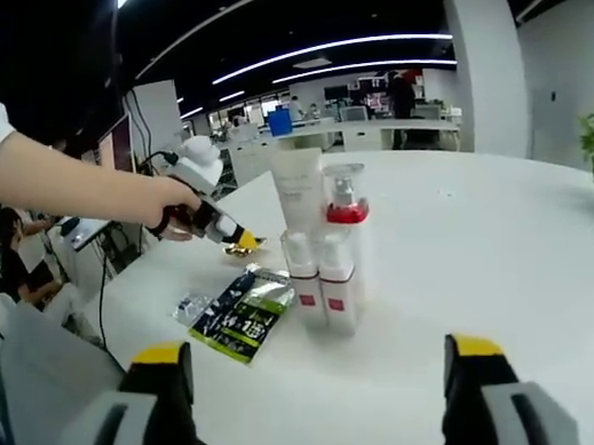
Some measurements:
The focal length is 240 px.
### Which has the larger depth value, the spot at pixel (244, 413) or the spot at pixel (282, 220)?
The spot at pixel (282, 220)

### From the camera, how far is the spot at pixel (498, 281)?
Roughly 23.1cm

### Guess how far the spot at pixel (254, 386) is from the lens.
Roughly 19.9cm

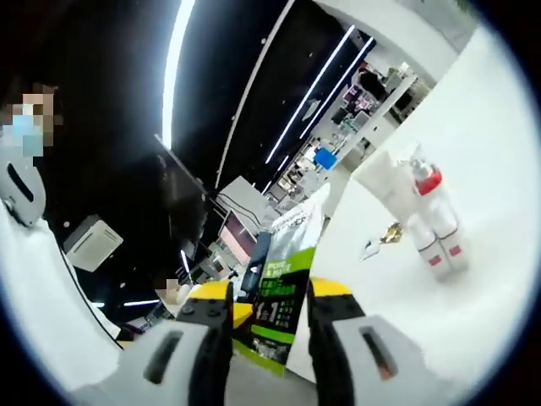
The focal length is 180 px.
### Which has the larger depth value, the spot at pixel (338, 101) or the spot at pixel (357, 211)?
The spot at pixel (338, 101)

### From the camera, how far is the spot at pixel (305, 101)?
Roughly 440.8cm

### Guess how far the spot at pixel (233, 101) is from the lens.
Roughly 262.0cm

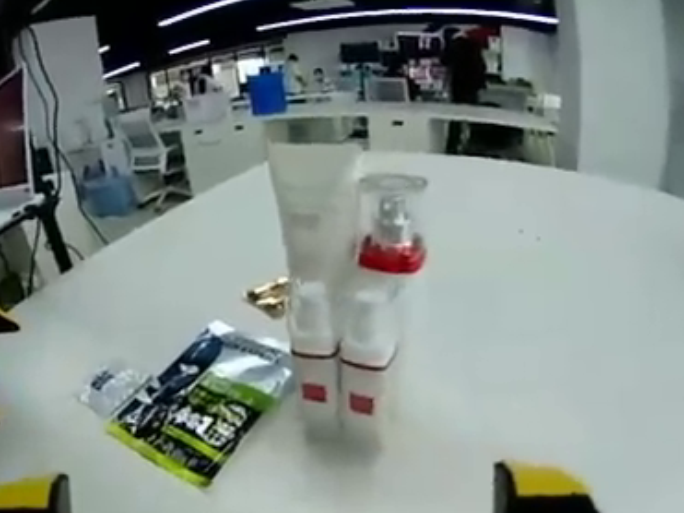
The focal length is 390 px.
### Which has the larger depth value, the spot at pixel (139, 417) or the spot at pixel (146, 325)?
The spot at pixel (146, 325)

### From the camera, how far is the spot at pixel (380, 504)?
Roughly 20.0cm

### Guess how far the spot at pixel (270, 436) is from the lens.
Roughly 25.1cm

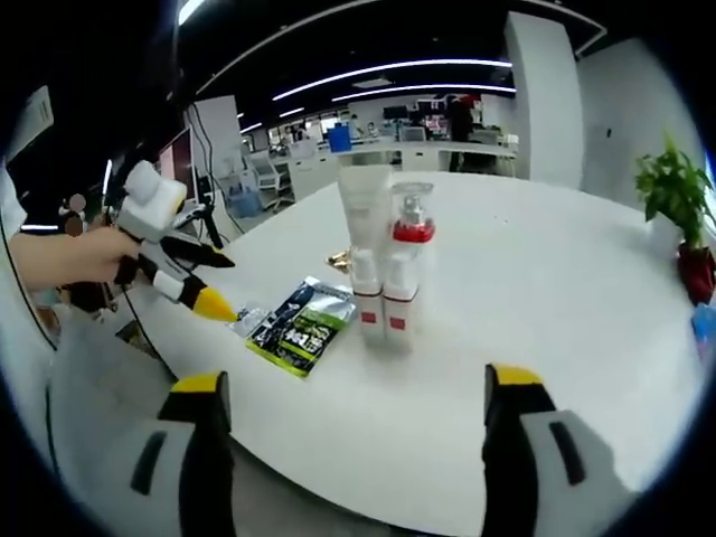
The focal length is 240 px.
### Which has the larger depth value, the spot at pixel (534, 188) or the spot at pixel (220, 328)?
The spot at pixel (534, 188)

### From the camera, how far is the spot at pixel (238, 397)?
Roughly 21.4cm

### Guess how far the spot at pixel (378, 102) is from the lens.
Roughly 454.4cm

